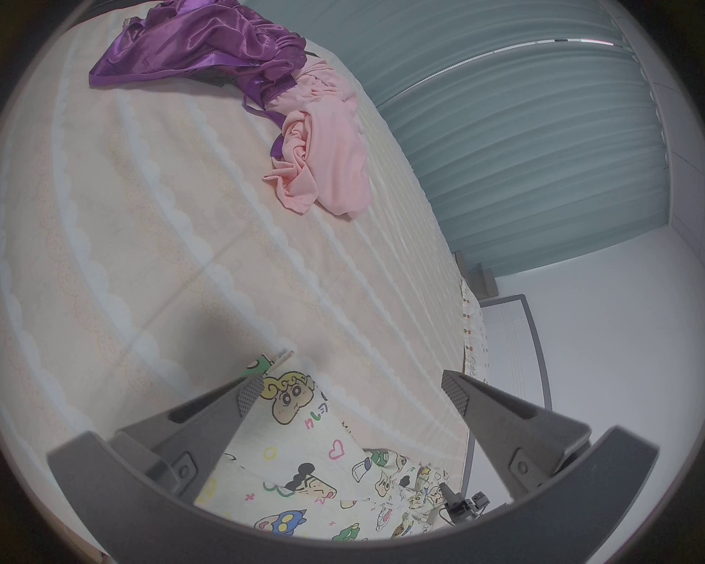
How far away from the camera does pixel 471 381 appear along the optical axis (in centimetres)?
6.9

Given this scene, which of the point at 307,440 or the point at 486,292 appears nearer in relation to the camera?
the point at 307,440

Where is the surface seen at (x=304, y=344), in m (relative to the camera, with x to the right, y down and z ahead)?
(-0.048, 0.064, 0.186)

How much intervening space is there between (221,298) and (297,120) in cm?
21.1

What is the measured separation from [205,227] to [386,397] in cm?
31.7

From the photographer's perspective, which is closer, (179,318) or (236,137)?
(179,318)

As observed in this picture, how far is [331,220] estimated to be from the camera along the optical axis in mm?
269

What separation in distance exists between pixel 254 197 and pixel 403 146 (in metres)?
1.327

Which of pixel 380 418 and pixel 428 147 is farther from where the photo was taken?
pixel 428 147

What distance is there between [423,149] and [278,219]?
1327mm

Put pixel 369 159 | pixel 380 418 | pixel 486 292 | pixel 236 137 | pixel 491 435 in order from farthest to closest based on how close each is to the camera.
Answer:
pixel 486 292, pixel 369 159, pixel 380 418, pixel 236 137, pixel 491 435

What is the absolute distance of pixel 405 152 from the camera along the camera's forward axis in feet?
3.687

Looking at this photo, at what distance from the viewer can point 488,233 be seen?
129.7cm

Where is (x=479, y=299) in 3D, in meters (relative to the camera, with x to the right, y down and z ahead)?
(1.063, 0.146, 1.393)

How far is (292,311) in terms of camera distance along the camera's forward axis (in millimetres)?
186

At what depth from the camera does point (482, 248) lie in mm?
1404

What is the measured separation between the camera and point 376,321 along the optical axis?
29.2 centimetres

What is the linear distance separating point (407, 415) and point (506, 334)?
1.244 m

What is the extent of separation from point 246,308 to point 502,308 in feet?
5.460

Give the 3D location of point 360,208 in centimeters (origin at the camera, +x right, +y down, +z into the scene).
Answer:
(1.3, -10.8, 26.8)

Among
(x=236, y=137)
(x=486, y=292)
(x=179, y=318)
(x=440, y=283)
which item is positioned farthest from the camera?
(x=486, y=292)

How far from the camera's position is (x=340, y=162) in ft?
0.710

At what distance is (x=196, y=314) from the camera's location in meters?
0.117
